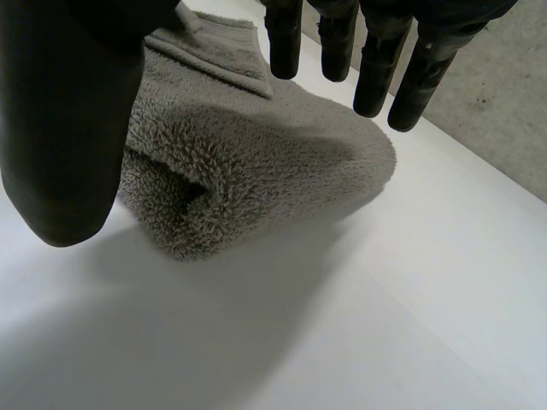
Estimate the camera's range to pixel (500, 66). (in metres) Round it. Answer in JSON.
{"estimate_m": 0.56}
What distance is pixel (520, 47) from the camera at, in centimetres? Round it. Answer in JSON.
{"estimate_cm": 54}
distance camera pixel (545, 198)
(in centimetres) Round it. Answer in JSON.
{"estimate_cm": 57}
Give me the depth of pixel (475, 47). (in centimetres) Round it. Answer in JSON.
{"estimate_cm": 57}
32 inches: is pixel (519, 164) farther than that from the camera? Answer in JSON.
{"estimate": false}
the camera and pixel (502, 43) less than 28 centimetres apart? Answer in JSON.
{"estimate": false}
